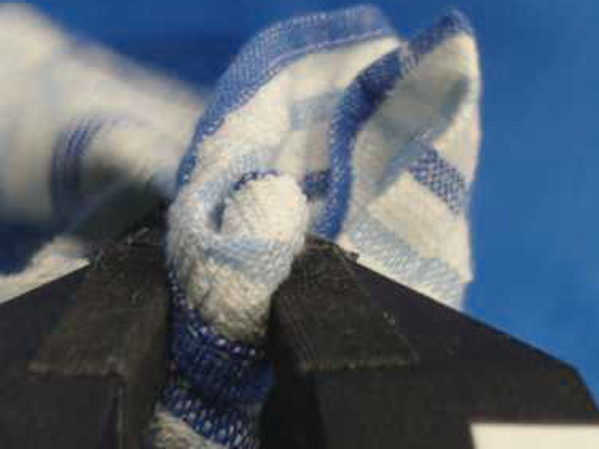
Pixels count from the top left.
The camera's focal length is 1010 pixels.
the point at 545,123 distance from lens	24.9 cm
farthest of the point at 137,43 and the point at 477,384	the point at 137,43
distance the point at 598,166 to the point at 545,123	1.6 cm
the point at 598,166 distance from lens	24.8 cm
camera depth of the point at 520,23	25.4 cm
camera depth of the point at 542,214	24.4 cm
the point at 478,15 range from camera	25.4 cm
